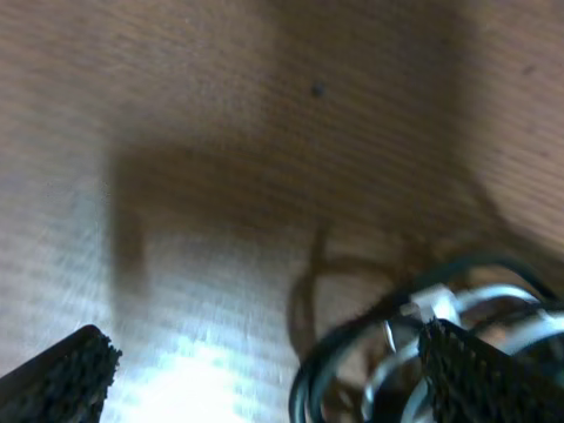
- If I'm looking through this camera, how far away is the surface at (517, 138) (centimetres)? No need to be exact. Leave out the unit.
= 13
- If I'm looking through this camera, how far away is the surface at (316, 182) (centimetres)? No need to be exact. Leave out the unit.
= 13
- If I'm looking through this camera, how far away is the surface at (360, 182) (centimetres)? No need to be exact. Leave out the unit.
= 13
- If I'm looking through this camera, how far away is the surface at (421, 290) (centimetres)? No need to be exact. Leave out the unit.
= 14
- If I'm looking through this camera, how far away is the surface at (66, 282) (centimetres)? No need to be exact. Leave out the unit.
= 12
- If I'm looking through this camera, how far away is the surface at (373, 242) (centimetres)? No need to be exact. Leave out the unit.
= 13
